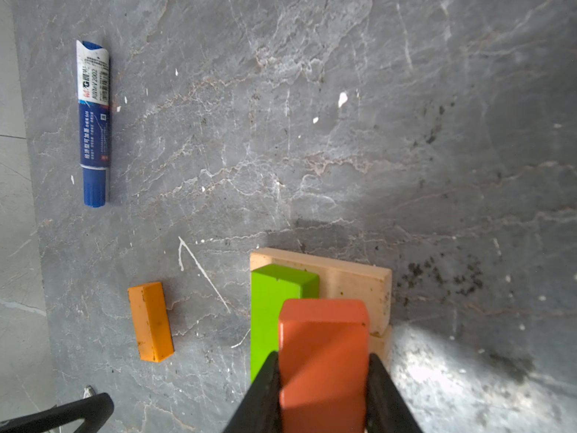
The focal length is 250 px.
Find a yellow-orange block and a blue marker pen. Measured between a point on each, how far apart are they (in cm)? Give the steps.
Yellow-orange block: pixel (150, 322), depth ~ 19.6 cm
Blue marker pen: pixel (95, 123), depth ~ 21.4 cm
Offset in the image plane ~ 16.6 cm
Depth offset = 21.4 - 19.6 = 1.8 cm
Straight-line distance = sqrt(offset in the image plane**2 + depth offset**2) = sqrt(16.6**2 + 1.8**2) = 16.7 cm
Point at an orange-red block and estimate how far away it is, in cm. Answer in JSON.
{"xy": [323, 337], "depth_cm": 7.9}
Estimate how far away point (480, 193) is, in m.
0.10
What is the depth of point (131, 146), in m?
0.21
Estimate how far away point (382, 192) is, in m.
0.11
